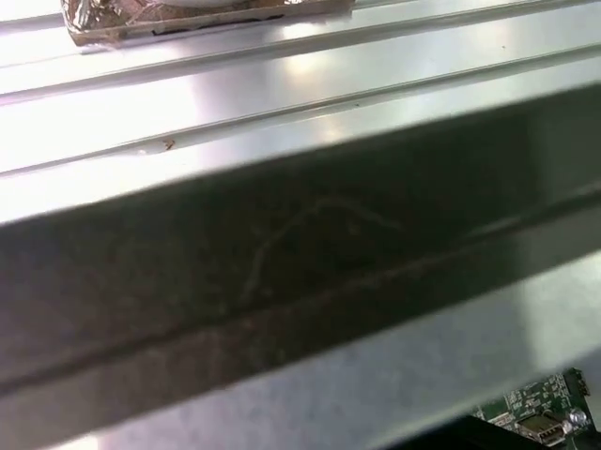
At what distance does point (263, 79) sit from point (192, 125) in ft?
0.157

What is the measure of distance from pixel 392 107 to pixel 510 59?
0.092 m

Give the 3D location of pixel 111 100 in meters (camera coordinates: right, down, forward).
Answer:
(-0.099, -0.067, 0.192)

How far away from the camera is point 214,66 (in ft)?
0.673

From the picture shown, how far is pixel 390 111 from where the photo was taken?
223 millimetres

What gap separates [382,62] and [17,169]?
0.208 meters

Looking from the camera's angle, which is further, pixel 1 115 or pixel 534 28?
pixel 534 28

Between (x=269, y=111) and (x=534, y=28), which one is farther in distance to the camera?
(x=534, y=28)

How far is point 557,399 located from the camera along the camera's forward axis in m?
0.188

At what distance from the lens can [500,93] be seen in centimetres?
23.8

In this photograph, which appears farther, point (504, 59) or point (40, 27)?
point (504, 59)

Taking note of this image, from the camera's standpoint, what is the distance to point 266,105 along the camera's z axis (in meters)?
0.208

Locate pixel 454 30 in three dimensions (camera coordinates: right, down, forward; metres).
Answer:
(0.098, -0.128, 0.235)

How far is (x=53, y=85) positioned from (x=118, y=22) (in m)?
0.047

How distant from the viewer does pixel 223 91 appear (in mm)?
204

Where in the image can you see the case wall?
(300, 272)

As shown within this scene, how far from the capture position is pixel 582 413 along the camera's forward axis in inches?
7.41

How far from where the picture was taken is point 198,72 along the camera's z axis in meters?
0.203
